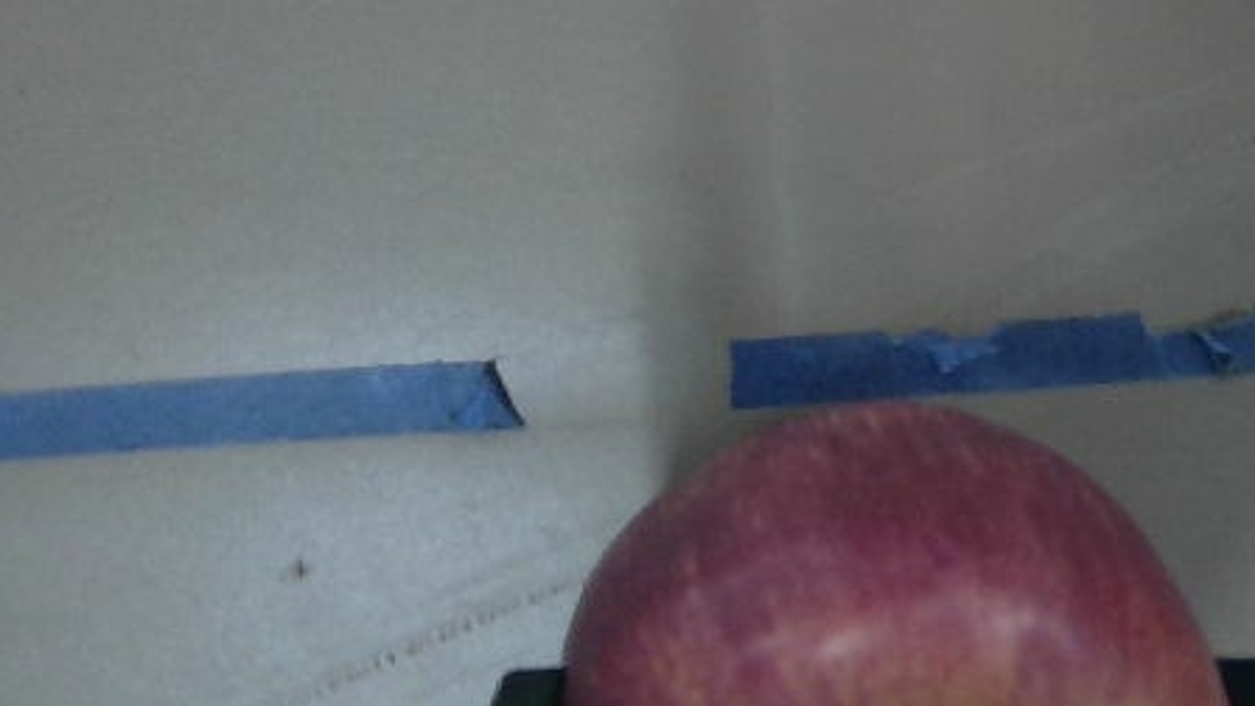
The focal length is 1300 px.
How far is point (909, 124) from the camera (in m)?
0.185
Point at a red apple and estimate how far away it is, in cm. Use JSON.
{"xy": [889, 673], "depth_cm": 12.7}
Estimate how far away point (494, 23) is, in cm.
18.6
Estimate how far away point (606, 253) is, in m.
0.187
